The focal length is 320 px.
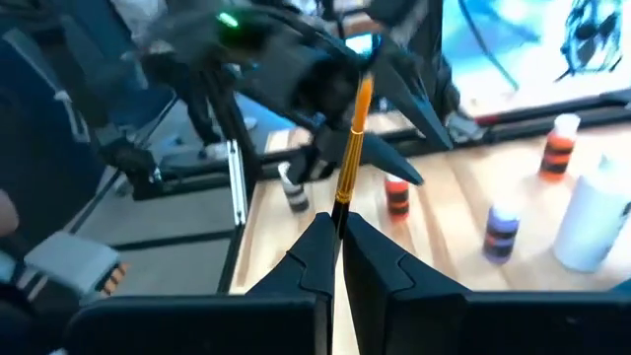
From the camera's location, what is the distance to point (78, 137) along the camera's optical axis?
216.4cm

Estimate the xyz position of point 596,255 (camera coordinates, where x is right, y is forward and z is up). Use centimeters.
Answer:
(32.0, 35.8, -9.2)

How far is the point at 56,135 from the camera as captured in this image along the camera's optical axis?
2.06 meters

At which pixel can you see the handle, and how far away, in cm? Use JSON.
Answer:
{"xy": [341, 209], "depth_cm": 10.4}

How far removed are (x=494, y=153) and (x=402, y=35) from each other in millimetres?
430

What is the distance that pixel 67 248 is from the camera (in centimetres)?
70.7

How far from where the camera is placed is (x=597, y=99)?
23.14 inches

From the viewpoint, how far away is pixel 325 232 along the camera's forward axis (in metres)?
0.09

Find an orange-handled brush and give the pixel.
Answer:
(352, 138)

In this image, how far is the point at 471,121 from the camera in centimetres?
60.2

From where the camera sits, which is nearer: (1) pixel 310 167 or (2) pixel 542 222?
(1) pixel 310 167

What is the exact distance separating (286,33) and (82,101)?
0.52 metres

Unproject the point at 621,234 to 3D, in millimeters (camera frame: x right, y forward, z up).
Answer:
(394, 406, -76)

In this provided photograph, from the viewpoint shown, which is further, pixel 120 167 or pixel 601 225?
pixel 120 167

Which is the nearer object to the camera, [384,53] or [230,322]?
[230,322]

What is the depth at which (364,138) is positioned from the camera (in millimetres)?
258

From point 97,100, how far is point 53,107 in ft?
6.63

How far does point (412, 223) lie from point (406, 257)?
17.39 inches

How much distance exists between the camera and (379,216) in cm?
51.6
